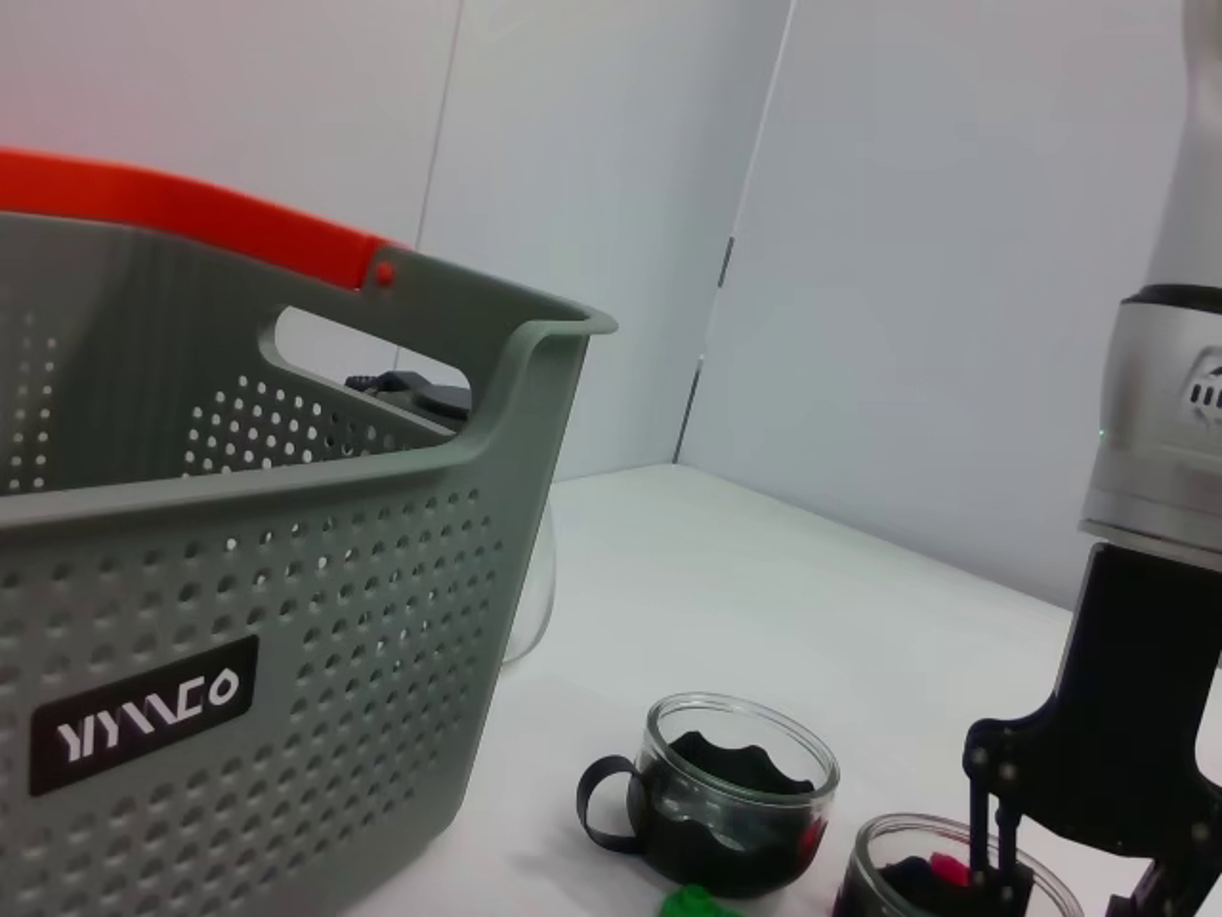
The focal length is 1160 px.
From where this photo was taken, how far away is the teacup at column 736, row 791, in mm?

around 406 mm

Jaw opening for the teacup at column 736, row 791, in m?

around 0.072 m

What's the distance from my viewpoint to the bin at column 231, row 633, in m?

around 0.274 m

